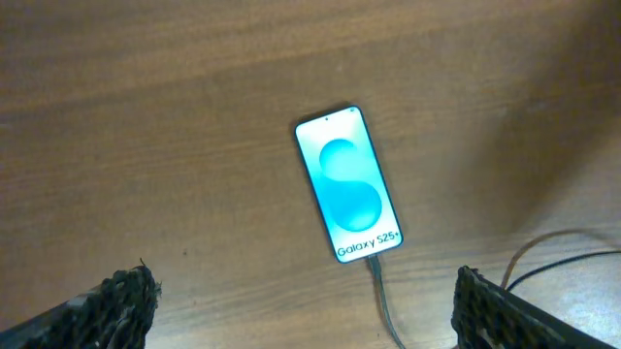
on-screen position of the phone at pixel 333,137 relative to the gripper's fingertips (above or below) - above
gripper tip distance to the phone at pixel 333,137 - 255 millimetres
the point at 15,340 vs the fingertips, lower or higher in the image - lower
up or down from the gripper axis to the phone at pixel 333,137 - down
